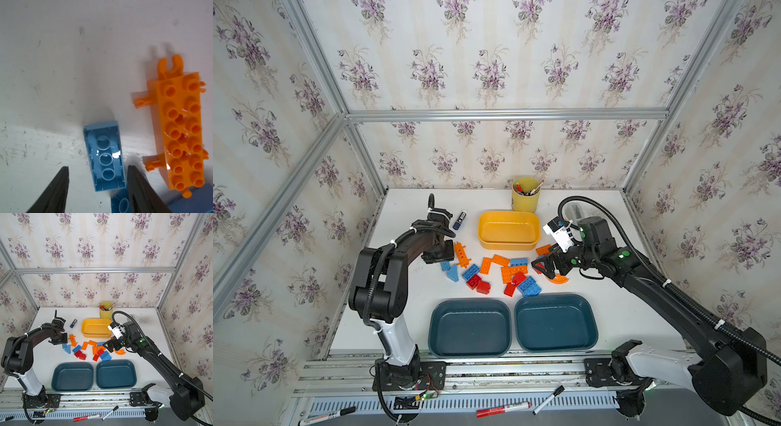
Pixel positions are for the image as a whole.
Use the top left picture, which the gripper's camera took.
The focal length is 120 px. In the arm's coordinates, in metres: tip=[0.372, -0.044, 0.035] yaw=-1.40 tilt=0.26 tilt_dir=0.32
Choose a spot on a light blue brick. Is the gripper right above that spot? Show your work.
Light blue brick: pixel (104, 155)
Going straight down, the gripper lands at: (99, 157)
Gap right in the image ≈ 0.005 m
Gap up in the image ≈ 0.000 m
Image right, in the arm's axes = (cos(yaw), sin(yaw)) = (cos(-1.40), sin(-1.40)) = (0.170, -0.985)
Image up, in the arm's axes = (-sin(yaw), cos(yaw)) = (0.985, 0.170)
Move = gap right × image right + gap up × image up = 0.005 × (0.170, -0.985) + 0.000 × (0.985, 0.170) = (0.001, -0.005) m
Goal = tip + move = (0.372, -0.044) + (0.001, -0.005) = (0.373, -0.049) m
Length of the move = √(0.001² + (-0.005)²) = 0.005 m
Lined up (within 0.02 m)? 0.005 < 0.02, so yes
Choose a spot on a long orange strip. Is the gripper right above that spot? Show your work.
Long orange strip: pixel (180, 132)
Going straight down, the gripper lands at: (99, 157)
Gap right in the image ≈ 0.065 m
Gap up in the image ≈ 0.029 m
Image right, in the arm's axes = (cos(yaw), sin(yaw)) = (cos(-1.40), sin(-1.40)) = (0.170, -0.985)
Image up, in the arm's axes = (-sin(yaw), cos(yaw)) = (0.985, 0.170)
Move = gap right × image right + gap up × image up = 0.065 × (0.170, -0.985) + 0.029 × (0.985, 0.170) = (0.040, -0.059) m
Goal = tip + move = (0.372, -0.044) + (0.040, -0.059) = (0.412, -0.103) m
Length of the move = √(0.040² + (-0.059)²) = 0.071 m
Lined up (within 0.02 m)? 0.071 ≥ 0.02, so no
